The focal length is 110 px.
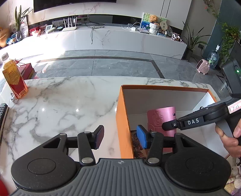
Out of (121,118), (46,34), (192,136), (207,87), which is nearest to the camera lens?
(121,118)

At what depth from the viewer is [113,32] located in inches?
49.49

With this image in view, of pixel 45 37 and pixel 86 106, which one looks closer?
pixel 86 106

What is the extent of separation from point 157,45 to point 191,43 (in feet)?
2.25

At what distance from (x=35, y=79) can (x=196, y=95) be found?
617 mm

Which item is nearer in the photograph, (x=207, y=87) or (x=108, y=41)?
(x=207, y=87)

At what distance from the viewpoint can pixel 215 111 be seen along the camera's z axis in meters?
0.11

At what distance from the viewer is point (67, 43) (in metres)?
1.26

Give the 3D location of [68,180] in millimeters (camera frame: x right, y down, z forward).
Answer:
(-27, 41, 42)

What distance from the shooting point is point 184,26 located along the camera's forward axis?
1.38 metres

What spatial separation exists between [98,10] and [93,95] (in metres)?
1.48

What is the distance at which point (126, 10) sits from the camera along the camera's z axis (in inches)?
47.34

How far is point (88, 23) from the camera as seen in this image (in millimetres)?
1295

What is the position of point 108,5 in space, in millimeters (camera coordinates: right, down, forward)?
(-161, -1303, 1118)

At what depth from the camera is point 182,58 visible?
5.535ft

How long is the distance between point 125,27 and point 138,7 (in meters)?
0.37

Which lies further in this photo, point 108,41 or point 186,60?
point 186,60

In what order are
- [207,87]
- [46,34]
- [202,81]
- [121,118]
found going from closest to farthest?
1. [121,118]
2. [207,87]
3. [46,34]
4. [202,81]

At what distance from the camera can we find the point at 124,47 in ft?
4.72

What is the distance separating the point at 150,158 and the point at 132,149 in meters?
0.09

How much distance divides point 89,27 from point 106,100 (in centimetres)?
135.3

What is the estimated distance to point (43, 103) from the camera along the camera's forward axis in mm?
307

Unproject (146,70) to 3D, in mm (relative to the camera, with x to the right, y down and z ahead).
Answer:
(286, -332, 1215)
